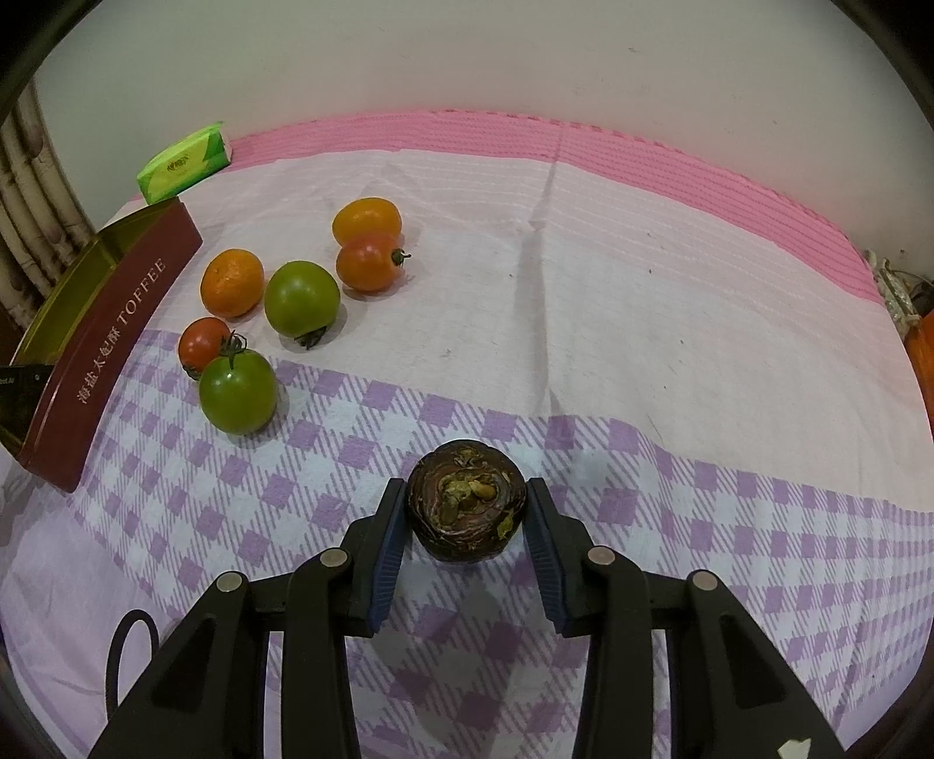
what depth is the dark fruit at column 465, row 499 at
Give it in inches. 4.0
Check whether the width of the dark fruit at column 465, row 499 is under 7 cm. Yes
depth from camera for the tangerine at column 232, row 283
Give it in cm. 15.5
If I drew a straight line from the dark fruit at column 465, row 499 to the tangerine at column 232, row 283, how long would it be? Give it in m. 0.161
